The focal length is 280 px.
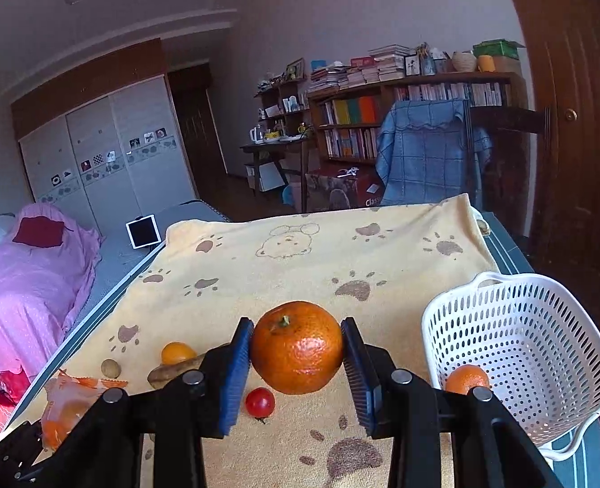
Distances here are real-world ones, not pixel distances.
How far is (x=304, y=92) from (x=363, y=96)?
0.89 meters

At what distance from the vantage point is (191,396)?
65 millimetres

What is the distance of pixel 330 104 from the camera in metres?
1.96

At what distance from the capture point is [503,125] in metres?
0.81

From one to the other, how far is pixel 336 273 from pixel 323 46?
7.541 ft

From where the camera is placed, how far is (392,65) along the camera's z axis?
1.24 meters

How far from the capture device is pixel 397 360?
0.24 metres

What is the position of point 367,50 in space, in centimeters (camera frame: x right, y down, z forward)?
(48.0, -137.4, 155.9)

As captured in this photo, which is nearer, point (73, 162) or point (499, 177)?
point (499, 177)

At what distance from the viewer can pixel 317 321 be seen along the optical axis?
0.10 meters

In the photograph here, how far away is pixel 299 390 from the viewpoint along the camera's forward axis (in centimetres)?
9.7

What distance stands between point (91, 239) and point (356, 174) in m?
2.14

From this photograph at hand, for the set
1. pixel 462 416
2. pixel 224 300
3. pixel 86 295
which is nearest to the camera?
pixel 462 416

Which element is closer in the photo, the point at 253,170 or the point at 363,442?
the point at 363,442

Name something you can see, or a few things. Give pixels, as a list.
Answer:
- white basket [535,321]

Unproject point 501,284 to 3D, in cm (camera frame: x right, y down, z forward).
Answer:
(19.2, 3.6, 20.9)

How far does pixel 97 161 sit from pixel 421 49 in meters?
3.74

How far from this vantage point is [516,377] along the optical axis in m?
0.18
